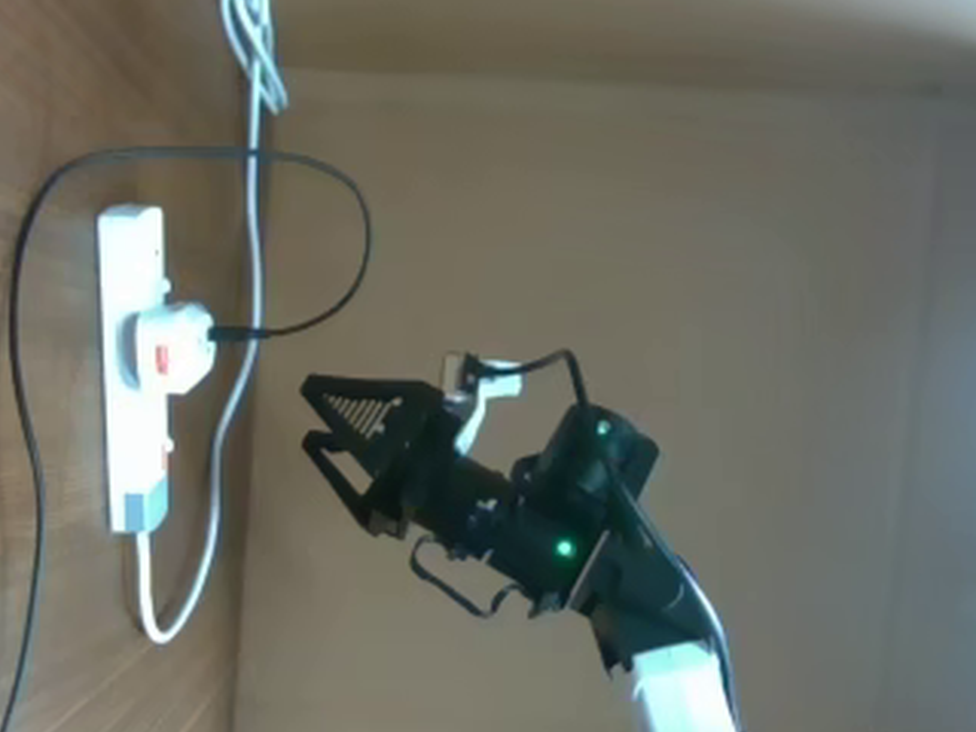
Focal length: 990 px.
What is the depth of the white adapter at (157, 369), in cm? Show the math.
Real size ≈ 20.1 cm
Endpoints: (152, 207), (162, 518)
Apparent size = √((162 − 152)² + (518 − 207)²) = 311 px
Depth = focal length × real size / apparent size = 990 × 20.1 / 311 = 64.0 cm
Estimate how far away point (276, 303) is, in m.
0.991
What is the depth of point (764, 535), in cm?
97.6
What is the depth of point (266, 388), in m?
1.005
